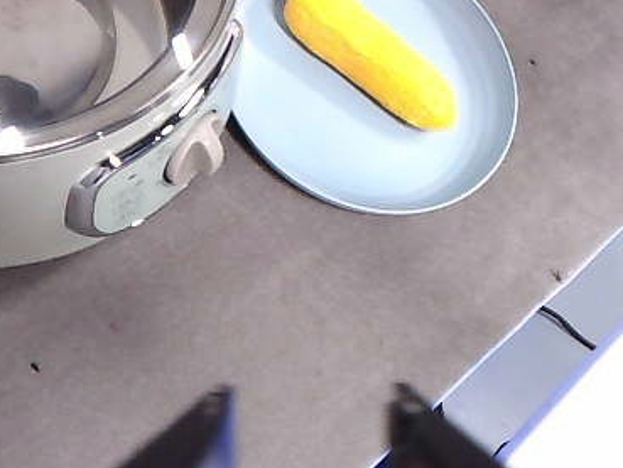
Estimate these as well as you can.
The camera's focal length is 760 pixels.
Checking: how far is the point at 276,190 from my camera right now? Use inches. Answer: roughly 18.0 inches
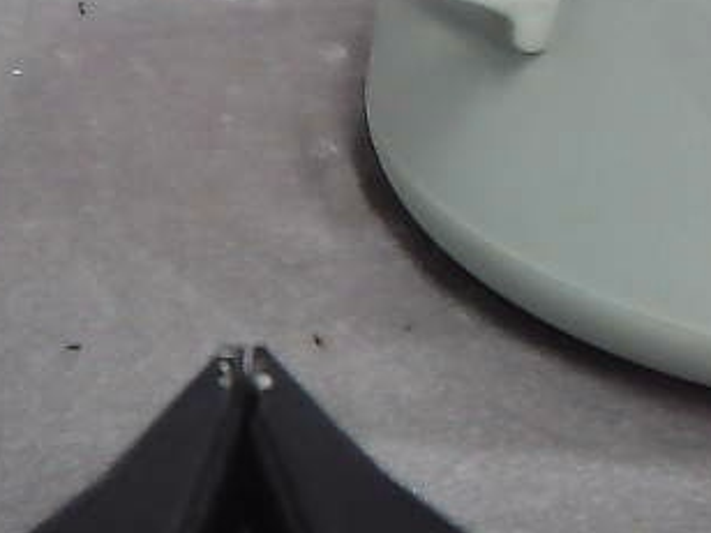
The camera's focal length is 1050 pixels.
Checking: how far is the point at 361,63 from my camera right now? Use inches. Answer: roughly 18.1 inches
